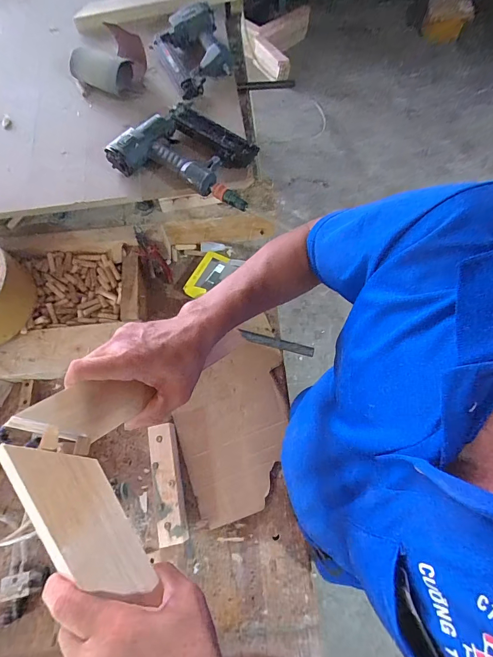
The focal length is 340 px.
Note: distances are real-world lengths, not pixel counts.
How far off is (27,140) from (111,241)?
0.287 metres

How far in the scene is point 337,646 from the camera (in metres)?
1.197

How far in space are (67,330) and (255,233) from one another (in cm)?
48.8

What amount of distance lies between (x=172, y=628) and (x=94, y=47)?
1119 millimetres

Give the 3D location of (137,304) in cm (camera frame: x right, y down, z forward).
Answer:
(-24.2, -5.2, 74.6)

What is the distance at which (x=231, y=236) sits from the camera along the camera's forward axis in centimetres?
83.5

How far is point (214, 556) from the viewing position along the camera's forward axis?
2.039ft

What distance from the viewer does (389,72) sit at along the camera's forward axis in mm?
1972

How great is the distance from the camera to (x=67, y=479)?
0.905ft

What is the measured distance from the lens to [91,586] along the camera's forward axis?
25.3cm

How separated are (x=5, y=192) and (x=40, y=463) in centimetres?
70.5

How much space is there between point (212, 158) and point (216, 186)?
0.271 ft

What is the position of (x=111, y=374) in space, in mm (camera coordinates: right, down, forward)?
(-130, 45, 324)

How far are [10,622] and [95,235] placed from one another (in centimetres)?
74.8

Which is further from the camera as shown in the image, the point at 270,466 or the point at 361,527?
the point at 270,466

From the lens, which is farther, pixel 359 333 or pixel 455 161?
pixel 455 161

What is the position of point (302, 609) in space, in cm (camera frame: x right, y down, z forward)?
(9.7, 49.0, 58.6)

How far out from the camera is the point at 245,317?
16.35 inches

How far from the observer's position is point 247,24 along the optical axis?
201.3cm

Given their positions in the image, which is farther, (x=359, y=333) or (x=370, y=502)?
(x=359, y=333)

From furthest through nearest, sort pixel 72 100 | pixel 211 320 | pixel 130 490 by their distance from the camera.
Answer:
pixel 72 100 > pixel 130 490 > pixel 211 320

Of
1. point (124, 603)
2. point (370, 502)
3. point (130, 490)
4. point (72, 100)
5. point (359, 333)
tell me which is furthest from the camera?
point (72, 100)

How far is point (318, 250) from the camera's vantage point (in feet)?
1.312
